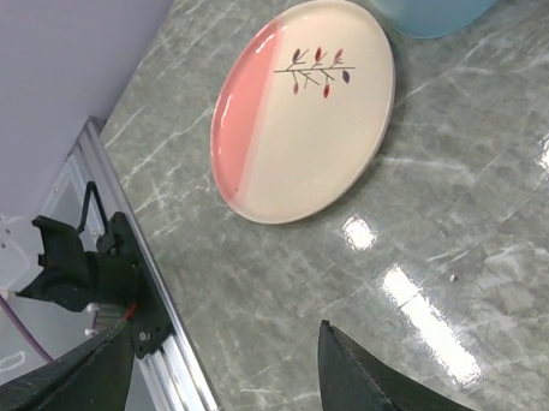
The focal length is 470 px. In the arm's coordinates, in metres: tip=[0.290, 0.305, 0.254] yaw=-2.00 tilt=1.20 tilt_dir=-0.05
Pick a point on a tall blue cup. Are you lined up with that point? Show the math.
Tall blue cup: pixel (418, 13)
Going straight down, the gripper lands at: (480, 347)
Gap right in the picture ≈ -0.008 m
Gap up in the picture ≈ 0.237 m
Picture right, in the arm's axes = (cos(yaw), sin(yaw)) = (cos(-2.00), sin(-2.00)) = (-0.416, -0.909)
Picture up, in the arm's axes = (-sin(yaw), cos(yaw)) = (0.909, -0.416)
Move = gap right × picture right + gap up × picture up = -0.008 × (-0.416, -0.909) + 0.237 × (0.909, -0.416) = (0.219, -0.091) m
Target = tip + move = (0.290, 0.305) + (0.219, -0.091) = (0.509, 0.214) m
Distance to move = √(0.219² + (-0.091)²) = 0.237 m
Lined up (within 0.02 m)? 0.237 ≥ 0.02, so no
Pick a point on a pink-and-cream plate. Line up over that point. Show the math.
Pink-and-cream plate: pixel (306, 95)
Going straight down, the gripper lands at: (480, 347)
Gap right in the picture ≈ -0.126 m
Gap up in the picture ≈ 0.232 m
Picture right, in the arm's axes = (cos(yaw), sin(yaw)) = (cos(-2.00), sin(-2.00)) = (-0.416, -0.909)
Picture up, in the arm's axes = (-sin(yaw), cos(yaw)) = (0.909, -0.416)
Move = gap right × picture right + gap up × picture up = -0.126 × (-0.416, -0.909) + 0.232 × (0.909, -0.416) = (0.263, 0.018) m
Target = tip + move = (0.290, 0.305) + (0.263, 0.018) = (0.553, 0.323) m
Distance to move = √(0.263² + 0.018²) = 0.264 m
Lined up already (within 0.02 m)? 0.264 ≥ 0.02, so no
